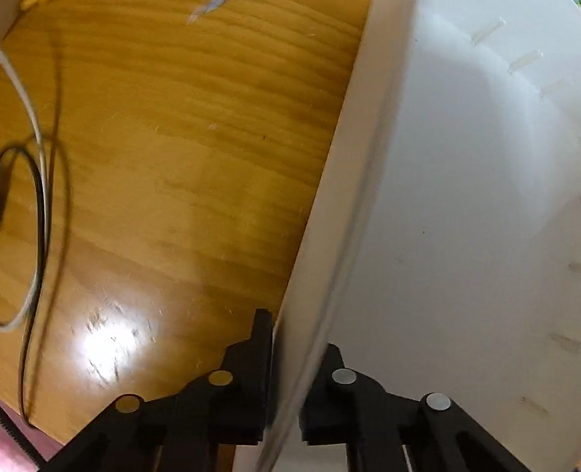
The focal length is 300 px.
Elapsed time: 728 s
Tell me how far into the scene the spot at pixel (x=314, y=116) sits, measured from the camera.
about 14.1 cm
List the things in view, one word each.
Container, table, cables, gripper
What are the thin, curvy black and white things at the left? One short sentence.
They look like cables.
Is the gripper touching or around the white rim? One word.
Yes
Work out how far the white bin at pixel (x=478, y=207) is from the camera's viewpoint.
about 14.9 cm
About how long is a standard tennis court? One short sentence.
A standard tennis court is about 23.8 metres long.
Please verify whether the lens is less than 8.9 cm from the spot at pixel (x=510, y=266).
no
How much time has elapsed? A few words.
728 seconds
